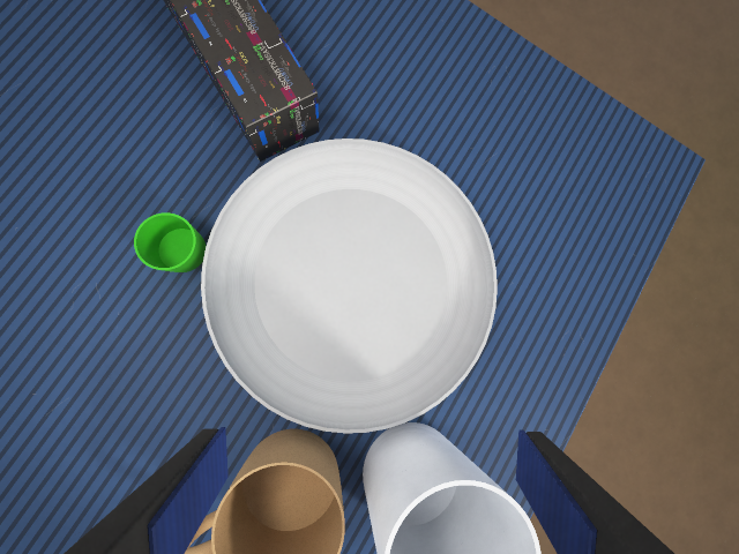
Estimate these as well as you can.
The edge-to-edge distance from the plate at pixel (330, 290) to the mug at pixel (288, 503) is 0.010 metres.
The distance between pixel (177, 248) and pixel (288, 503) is 0.247 metres.
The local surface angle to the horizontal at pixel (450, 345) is 25°.
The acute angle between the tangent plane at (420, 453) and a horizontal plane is 89°.
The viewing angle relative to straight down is 9°.
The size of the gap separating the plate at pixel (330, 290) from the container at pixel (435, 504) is 0.008 metres.
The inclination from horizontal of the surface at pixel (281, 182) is 30°.
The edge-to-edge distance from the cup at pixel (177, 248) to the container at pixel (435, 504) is 0.226 metres.
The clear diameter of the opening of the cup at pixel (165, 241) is 0.045 metres.
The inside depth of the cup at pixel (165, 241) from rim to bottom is 0.035 metres.
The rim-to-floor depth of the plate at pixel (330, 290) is 0.027 metres.
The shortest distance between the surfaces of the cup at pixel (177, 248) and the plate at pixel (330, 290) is 0.006 metres.
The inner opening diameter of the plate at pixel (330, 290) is 0.257 metres.
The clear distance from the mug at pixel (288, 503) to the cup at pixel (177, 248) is 0.162 metres.
